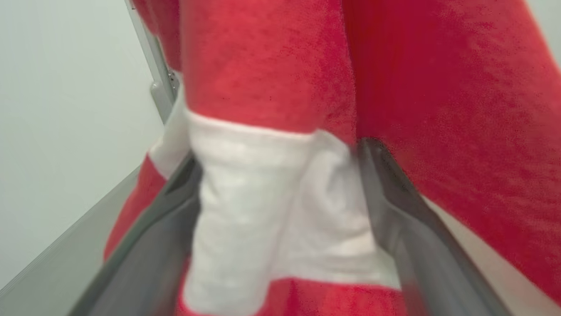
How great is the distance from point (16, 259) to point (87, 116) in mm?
295

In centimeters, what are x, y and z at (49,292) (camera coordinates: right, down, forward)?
(-46.2, 26.7, 71.3)

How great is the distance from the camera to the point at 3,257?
627 mm

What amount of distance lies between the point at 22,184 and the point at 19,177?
1.4 cm

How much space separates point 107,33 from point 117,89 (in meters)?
0.13

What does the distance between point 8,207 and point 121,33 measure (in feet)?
1.36

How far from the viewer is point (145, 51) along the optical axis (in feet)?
2.75

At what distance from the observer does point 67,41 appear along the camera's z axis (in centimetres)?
65.4

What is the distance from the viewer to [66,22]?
0.64m

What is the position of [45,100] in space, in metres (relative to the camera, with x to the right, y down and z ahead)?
(-0.445, -0.107, 0.640)

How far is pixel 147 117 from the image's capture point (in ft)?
2.91

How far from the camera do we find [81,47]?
0.68 meters

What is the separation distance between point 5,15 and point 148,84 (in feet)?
1.14

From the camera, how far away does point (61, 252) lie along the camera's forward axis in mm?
790

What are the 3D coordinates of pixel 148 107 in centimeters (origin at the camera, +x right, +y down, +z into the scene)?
(-33.8, -12.9, 88.1)

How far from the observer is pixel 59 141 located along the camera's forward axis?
0.68 m

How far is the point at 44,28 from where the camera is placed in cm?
61.0

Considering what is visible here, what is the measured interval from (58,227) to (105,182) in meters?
0.13
